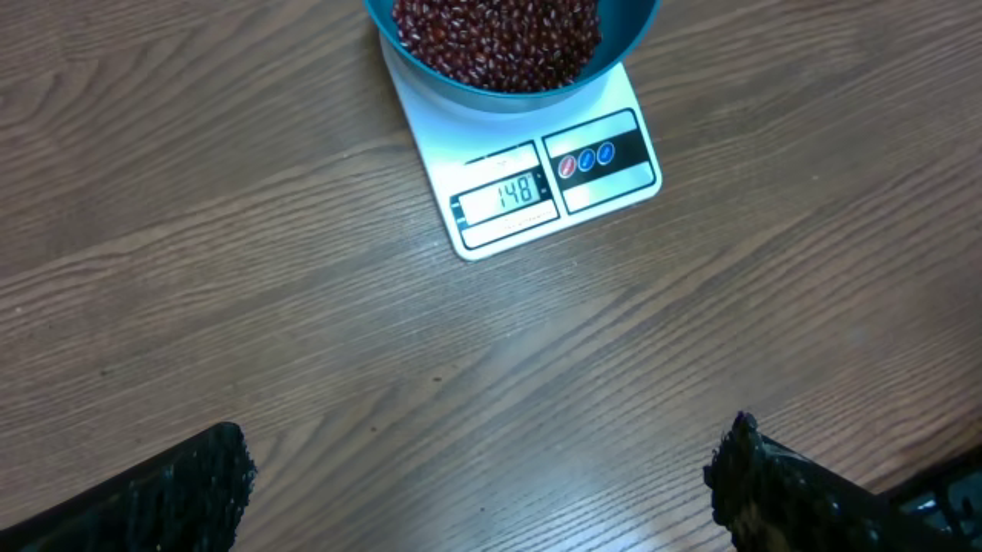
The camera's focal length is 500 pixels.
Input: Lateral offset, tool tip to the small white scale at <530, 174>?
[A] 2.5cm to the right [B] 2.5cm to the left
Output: [A]
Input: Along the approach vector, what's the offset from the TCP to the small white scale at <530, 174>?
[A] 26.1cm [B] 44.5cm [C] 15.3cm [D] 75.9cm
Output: [A]
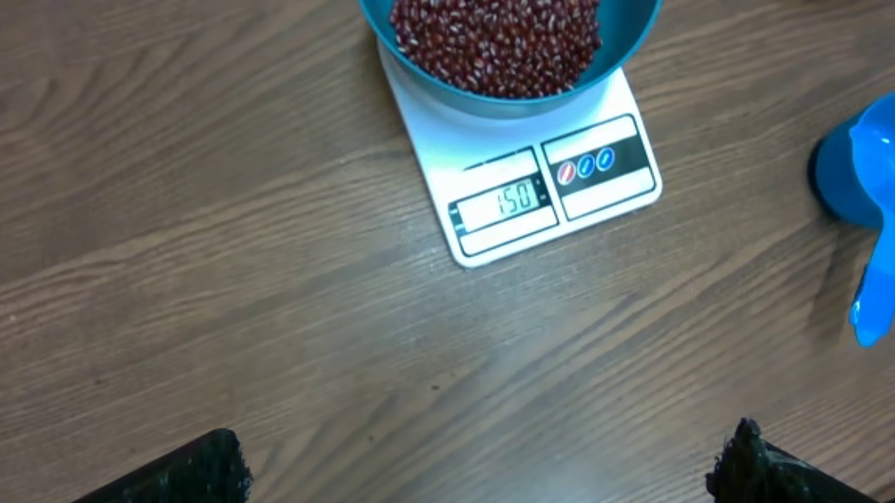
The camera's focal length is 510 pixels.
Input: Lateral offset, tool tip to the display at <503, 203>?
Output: 0.8cm to the right.
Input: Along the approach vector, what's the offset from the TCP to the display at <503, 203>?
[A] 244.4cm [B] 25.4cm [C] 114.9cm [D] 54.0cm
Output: [B]
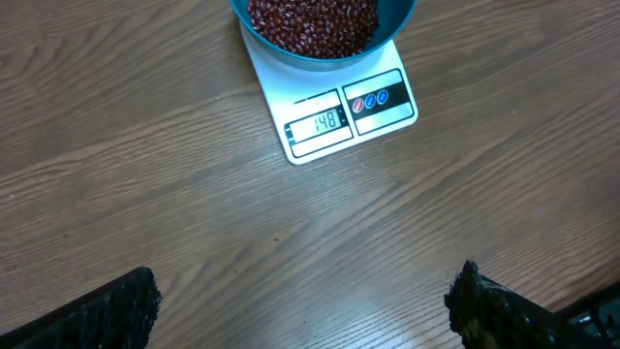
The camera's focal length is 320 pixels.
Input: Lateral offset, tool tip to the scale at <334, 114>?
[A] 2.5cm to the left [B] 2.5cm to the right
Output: [B]
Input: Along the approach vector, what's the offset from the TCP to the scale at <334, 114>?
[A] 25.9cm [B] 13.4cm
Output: [A]
